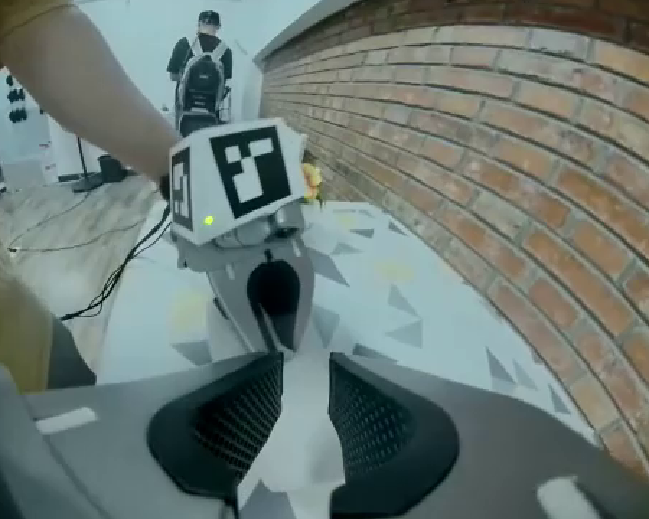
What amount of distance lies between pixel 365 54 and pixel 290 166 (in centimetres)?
79.3

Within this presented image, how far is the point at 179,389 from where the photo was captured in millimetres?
62

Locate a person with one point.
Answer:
[202,62]

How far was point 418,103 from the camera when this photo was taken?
1.493ft

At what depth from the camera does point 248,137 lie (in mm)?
114

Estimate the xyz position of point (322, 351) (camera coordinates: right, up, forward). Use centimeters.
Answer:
(-0.2, -10.6, 24.2)

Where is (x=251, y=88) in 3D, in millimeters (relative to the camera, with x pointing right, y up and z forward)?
(-761, 1843, 1867)

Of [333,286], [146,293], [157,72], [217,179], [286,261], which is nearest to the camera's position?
[217,179]

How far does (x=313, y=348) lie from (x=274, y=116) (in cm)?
186.1

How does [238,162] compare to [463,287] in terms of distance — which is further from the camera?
[463,287]

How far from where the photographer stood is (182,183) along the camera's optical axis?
0.111m

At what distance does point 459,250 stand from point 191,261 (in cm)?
48.8

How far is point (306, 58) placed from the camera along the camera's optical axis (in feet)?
3.123

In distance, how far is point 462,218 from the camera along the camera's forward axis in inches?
16.47

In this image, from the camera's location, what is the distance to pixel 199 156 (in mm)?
98

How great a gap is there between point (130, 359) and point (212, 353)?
9.1cm

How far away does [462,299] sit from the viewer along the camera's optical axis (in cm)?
37.9

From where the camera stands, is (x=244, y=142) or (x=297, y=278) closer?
(x=244, y=142)
